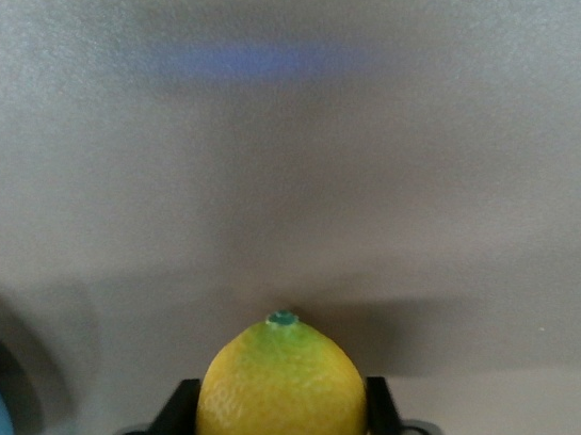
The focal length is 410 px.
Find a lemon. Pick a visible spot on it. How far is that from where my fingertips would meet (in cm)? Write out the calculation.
Where the fingertips would meet: at (283, 392), depth ≈ 16.4 cm
Lemon: at (280, 427), depth ≈ 11.8 cm
Forward = object depth - fingertip depth = 11.8 - 16.4 = -4.6 cm
Right of the fingertips ≈ 0.2 cm
Down from the fingertips ≈ -0.7 cm
Total distance = √(forward² + right² + down²) = √((-4.6)² + 0.2² + (-0.7)²) = 4.7 cm
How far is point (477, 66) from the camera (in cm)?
11.0
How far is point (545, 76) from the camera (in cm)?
10.9
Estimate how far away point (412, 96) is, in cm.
11.6
